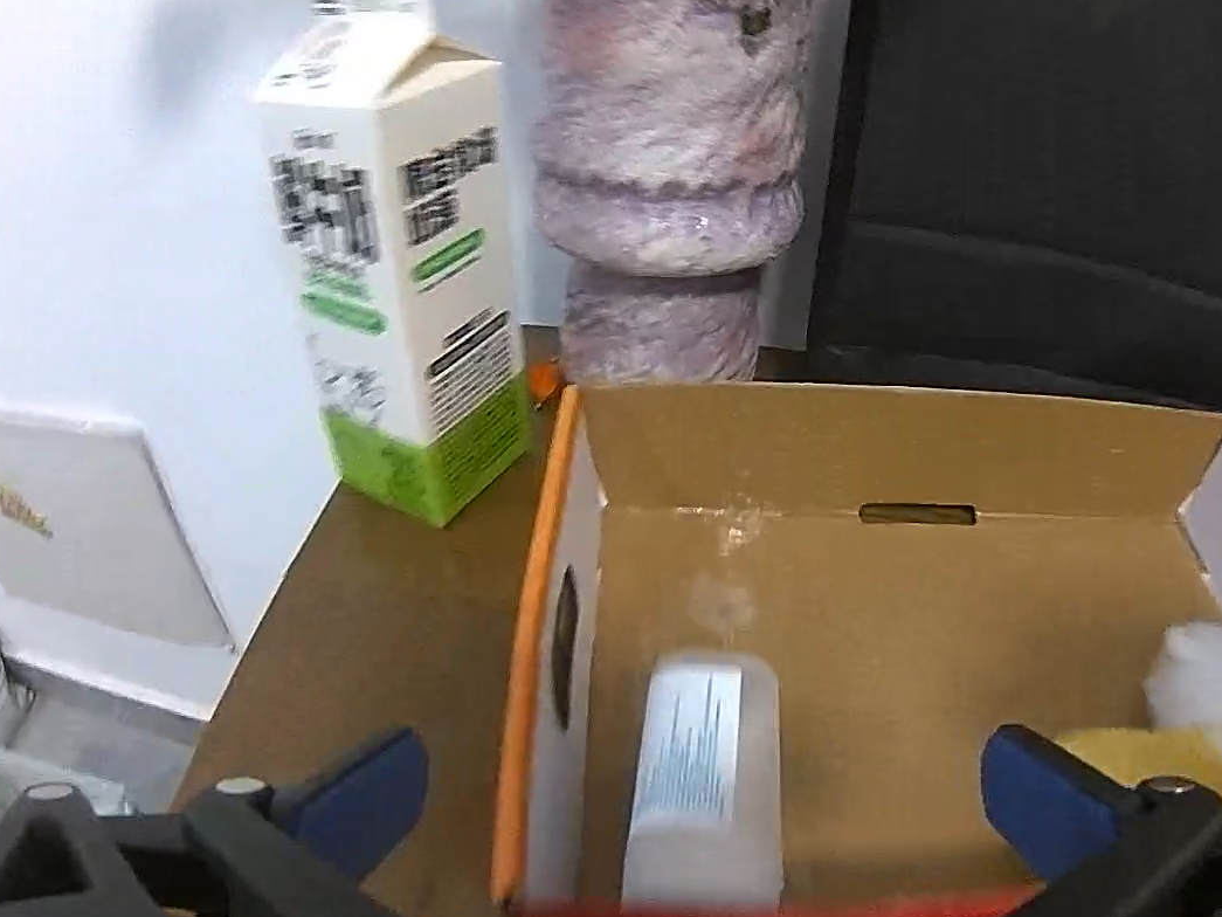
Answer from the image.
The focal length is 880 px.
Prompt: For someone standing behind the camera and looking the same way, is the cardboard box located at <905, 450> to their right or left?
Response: right

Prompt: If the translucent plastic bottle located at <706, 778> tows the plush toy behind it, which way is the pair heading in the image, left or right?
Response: left

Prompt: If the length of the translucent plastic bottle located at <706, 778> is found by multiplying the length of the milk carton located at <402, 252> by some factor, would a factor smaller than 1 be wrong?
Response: no

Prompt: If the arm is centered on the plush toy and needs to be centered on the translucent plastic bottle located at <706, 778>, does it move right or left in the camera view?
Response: left

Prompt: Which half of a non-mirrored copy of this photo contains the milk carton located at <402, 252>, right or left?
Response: left

